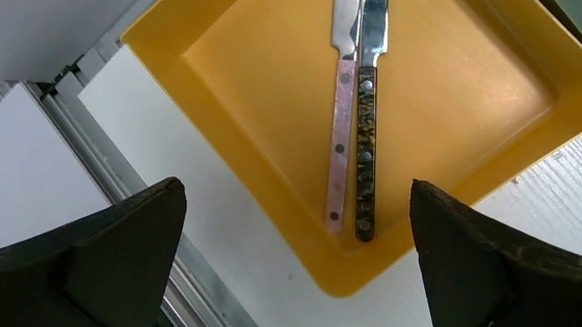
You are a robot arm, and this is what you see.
> Estimate the left/right move needed to align the gripper with the yellow bin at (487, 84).
11.5 cm to the right
> What's the lateral misalignment of the knife at (374, 4) relative to the jaws?
4.5 cm to the right
> find the forward offset of the knife at (374, 4) from the fingertips along the approach axis
approximately 15.0 cm
